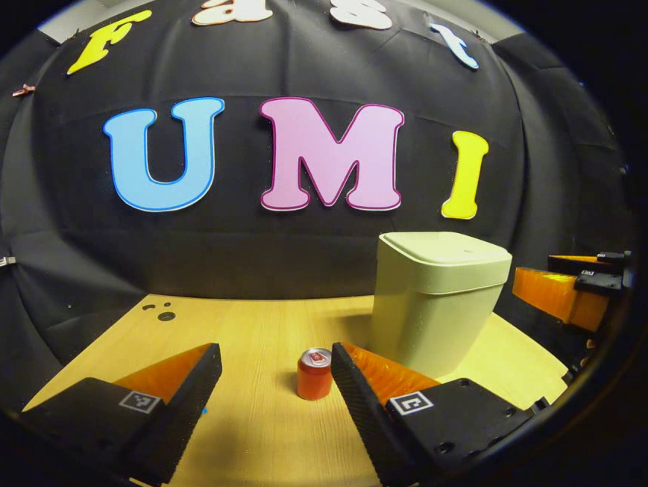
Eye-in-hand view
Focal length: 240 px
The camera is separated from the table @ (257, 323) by 573mm.
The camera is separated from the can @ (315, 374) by 313mm.
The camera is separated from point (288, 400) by 337mm.
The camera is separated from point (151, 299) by 599mm.
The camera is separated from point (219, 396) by 318mm.
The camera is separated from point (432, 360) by 335mm.
